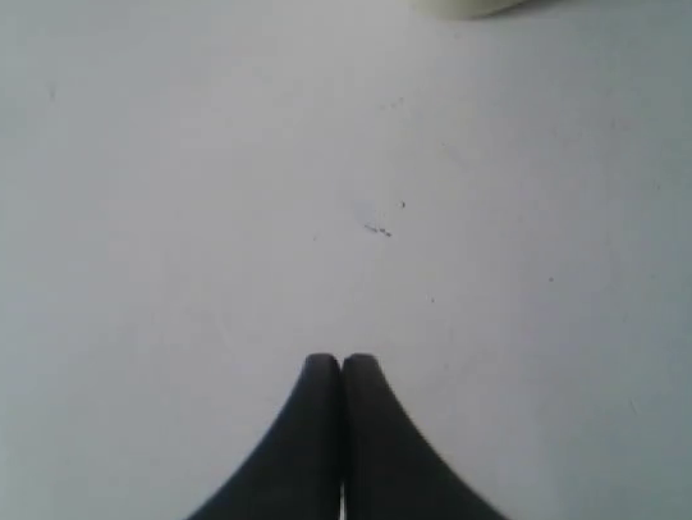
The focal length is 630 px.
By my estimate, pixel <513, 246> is 25.8 cm from the camera.
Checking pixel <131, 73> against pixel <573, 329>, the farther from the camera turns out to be pixel <131, 73>.
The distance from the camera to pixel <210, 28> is 39.2 cm.
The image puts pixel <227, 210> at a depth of 31.4 cm.
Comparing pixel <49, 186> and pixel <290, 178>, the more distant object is pixel <49, 186>.
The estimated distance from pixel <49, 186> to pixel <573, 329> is 29.3 cm.
